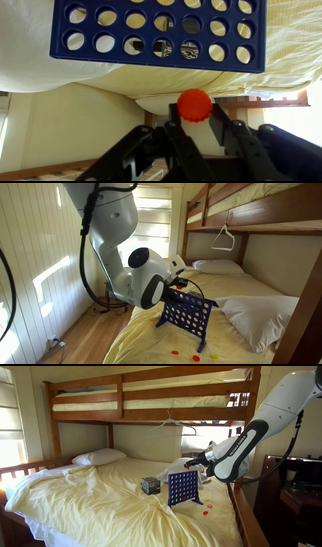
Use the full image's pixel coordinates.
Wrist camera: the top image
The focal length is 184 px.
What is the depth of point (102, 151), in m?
1.702
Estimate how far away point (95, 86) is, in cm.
159.1
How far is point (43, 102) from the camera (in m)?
1.349
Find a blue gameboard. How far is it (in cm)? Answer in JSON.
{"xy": [177, 35], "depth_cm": 23.6}
